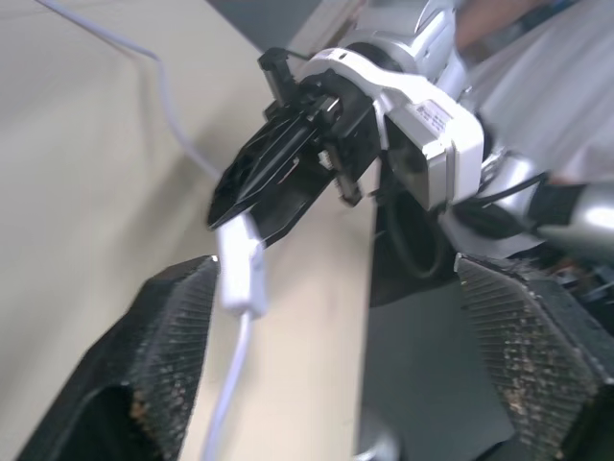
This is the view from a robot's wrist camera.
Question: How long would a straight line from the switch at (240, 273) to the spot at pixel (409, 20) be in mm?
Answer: 172 mm

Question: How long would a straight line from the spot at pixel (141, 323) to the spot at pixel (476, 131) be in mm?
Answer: 153 mm

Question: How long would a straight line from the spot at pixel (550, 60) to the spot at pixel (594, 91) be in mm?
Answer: 114 mm

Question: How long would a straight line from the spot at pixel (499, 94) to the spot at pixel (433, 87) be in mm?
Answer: 676 mm

